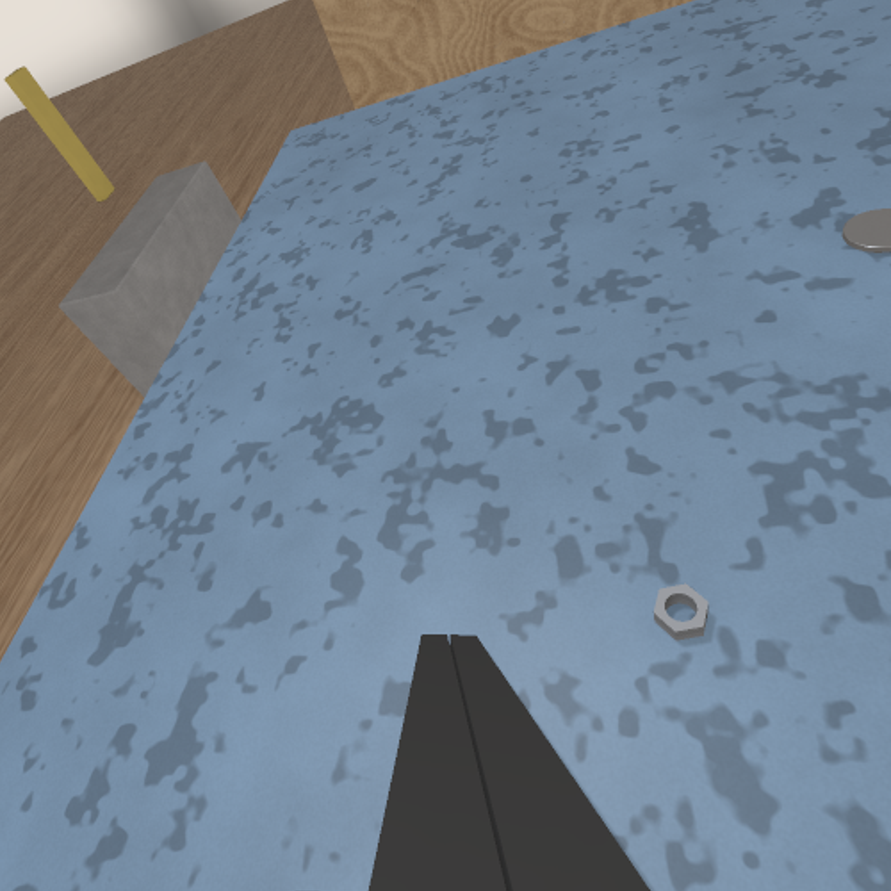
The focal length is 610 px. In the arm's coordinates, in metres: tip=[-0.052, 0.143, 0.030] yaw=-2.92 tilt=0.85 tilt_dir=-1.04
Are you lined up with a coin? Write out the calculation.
Coin: pixel (870, 230)
Spot straight below the gripper: (454, 652)
Gap right in the picture ≈ 0.135 m
Gap up in the picture ≈ 0.106 m
Picture right, in the arm's axes = (cos(yaw), sin(yaw)) = (cos(-2.92), sin(-2.92)) = (-0.976, -0.220)
Picture up, in the arm's axes = (-sin(yaw), cos(yaw)) = (0.220, -0.976)
Move = gap right × picture right + gap up × picture up = 0.135 × (-0.976, -0.220) + 0.106 × (0.220, -0.976) = (-0.108, -0.133) m
Goal = tip + move = (-0.052, 0.143) + (-0.108, -0.133) = (-0.160, 0.010) m
Distance to move = √((-0.108)² + (-0.133)²) = 0.171 m
Lined up (within 0.02 m)? 0.171 ≥ 0.02, so no
